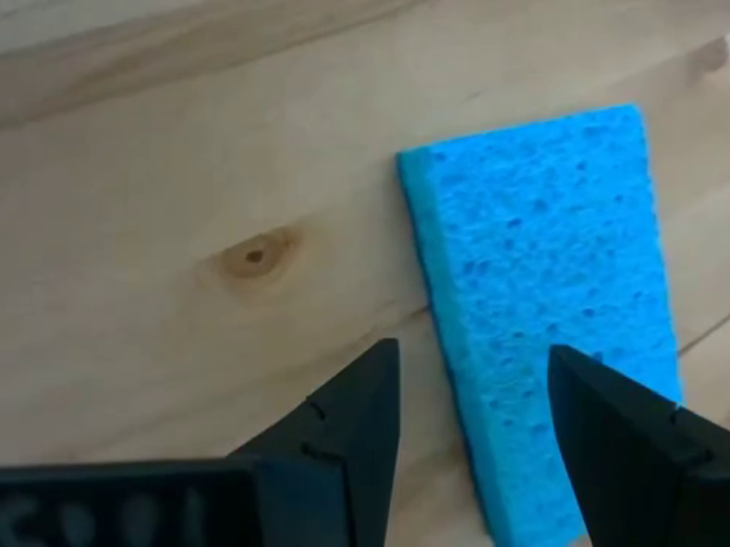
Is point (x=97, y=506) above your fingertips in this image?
No.
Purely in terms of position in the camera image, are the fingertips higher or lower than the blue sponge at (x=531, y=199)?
The fingertips are lower in the camera image.
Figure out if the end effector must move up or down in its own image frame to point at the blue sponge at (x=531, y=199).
Should be up.
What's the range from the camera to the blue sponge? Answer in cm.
About 12.2 centimetres from the camera.
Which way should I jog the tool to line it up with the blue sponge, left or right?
Pretty sure it's right.
